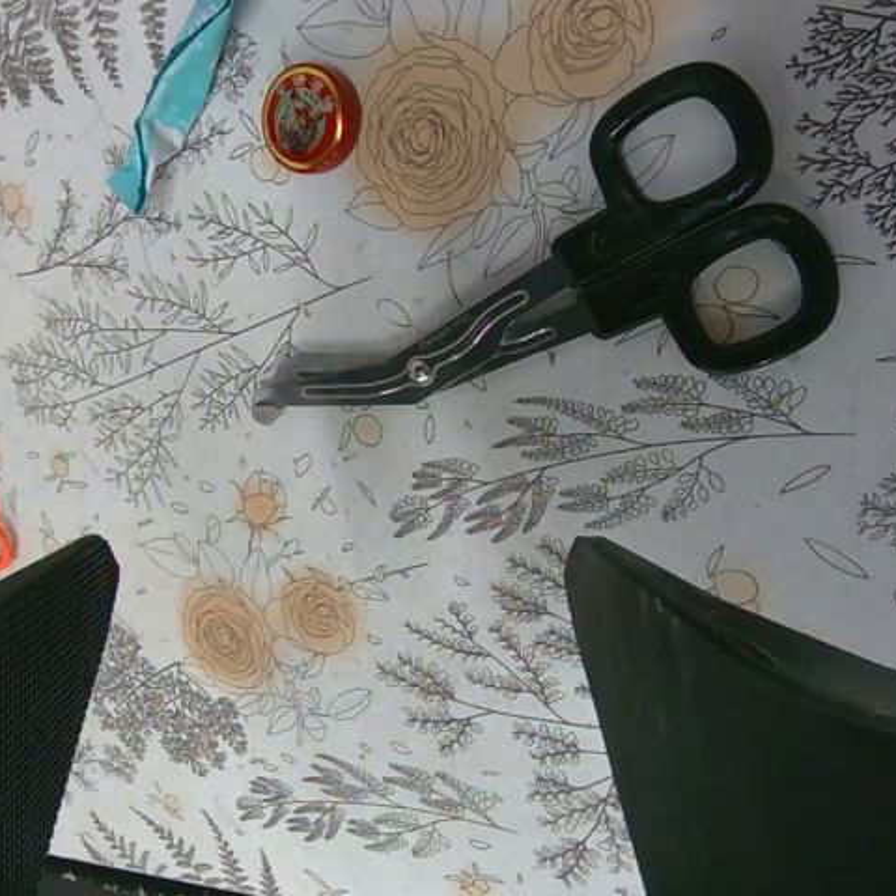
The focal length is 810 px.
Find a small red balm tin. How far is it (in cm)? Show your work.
Pixel: (312, 101)
Opposite edges: (310, 64), (310, 172)
Span in pixels = 172 − 64 = 108 px
True span ≈ 2.5 cm
Distance = focal length × true span / span in pixels = 810 × 2.5 / 108 = 18.8 cm
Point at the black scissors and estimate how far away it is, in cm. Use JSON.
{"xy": [615, 279], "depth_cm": 17.4}
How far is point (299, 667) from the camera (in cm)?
26.3
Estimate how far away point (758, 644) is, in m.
0.092
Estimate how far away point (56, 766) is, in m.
0.121
